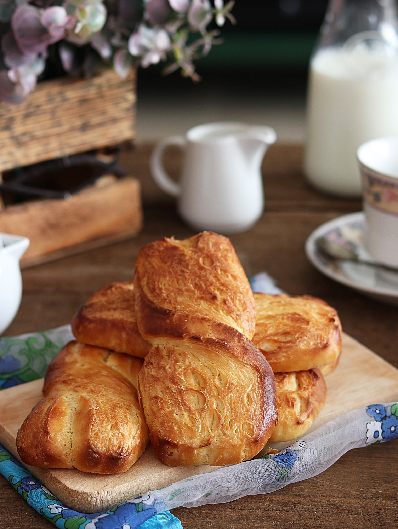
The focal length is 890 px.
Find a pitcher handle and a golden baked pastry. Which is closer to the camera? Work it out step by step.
Pitcher handle: at (160, 167), depth: about 74.0 cm
Golden baked pastry: at (201, 354), depth: about 43.3 cm
Depths: 43.3 < 74.0
Closer to the camera: golden baked pastry
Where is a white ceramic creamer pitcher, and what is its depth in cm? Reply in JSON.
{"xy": [217, 174], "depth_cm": 67.6}
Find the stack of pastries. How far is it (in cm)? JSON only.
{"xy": [183, 366], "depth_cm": 43.1}
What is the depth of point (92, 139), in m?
0.658
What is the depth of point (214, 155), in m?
0.671
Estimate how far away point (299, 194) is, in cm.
78.0
